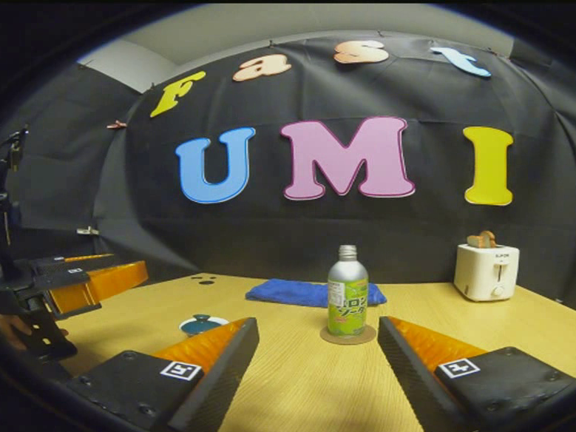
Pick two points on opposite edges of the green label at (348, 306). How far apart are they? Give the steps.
Real span ≈ 6.3 cm
Edges: (328, 306), (366, 306)
Span in the image = 366 − 328 = 38 px
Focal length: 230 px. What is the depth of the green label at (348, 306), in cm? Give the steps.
Distance from the camera = focal length × real span ÷ span in the image = 230 × 6.3 ÷ 38 = 38.1 cm
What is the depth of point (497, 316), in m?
0.36
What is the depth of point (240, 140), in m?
0.66
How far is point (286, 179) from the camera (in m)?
0.68
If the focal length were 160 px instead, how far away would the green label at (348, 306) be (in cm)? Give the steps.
Distance from the camera = focal length × real span ÷ span in the image = 160 × 6.3 ÷ 38 = 26.5 cm
